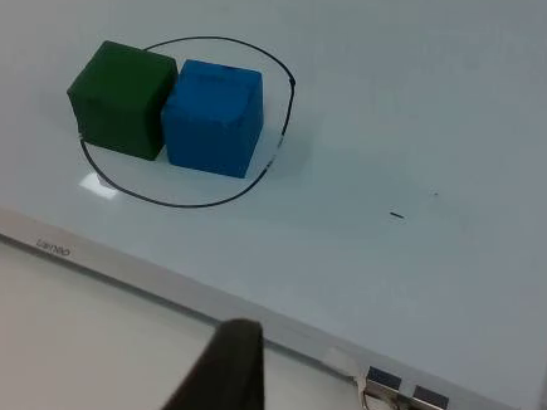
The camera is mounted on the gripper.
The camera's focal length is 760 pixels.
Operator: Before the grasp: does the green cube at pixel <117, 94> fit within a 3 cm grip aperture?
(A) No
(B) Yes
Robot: A
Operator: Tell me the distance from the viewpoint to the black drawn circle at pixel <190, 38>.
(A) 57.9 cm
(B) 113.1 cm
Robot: A
